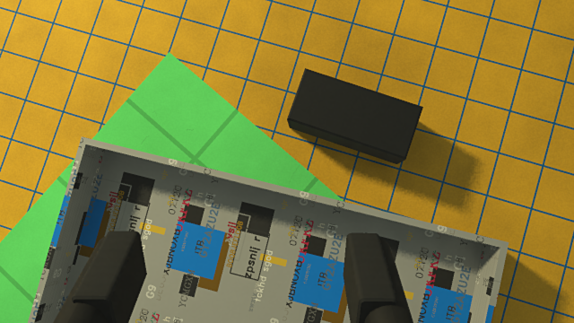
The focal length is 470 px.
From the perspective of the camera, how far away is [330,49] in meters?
0.240

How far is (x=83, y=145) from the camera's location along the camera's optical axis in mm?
217

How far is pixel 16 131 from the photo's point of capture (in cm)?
24.5

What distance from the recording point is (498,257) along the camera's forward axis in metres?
0.202

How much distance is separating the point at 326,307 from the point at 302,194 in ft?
0.189

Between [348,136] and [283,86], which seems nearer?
[348,136]

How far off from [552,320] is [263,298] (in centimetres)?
13.7

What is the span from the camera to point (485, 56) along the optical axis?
0.772 ft

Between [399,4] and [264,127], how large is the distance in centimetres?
9.4

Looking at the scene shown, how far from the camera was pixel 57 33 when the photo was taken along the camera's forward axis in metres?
0.250

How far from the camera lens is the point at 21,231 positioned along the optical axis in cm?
23.8

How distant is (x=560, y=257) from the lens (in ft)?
0.734

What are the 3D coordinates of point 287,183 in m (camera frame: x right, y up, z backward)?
(0.000, -0.011, -0.233)

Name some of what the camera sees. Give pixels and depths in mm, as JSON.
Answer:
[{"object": "block", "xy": [354, 117], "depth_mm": 211}]

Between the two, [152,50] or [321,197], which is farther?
[152,50]

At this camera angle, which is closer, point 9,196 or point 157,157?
point 157,157

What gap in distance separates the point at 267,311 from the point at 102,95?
0.139 meters

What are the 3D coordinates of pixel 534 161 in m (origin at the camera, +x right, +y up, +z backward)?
(0.121, 0.000, -0.229)
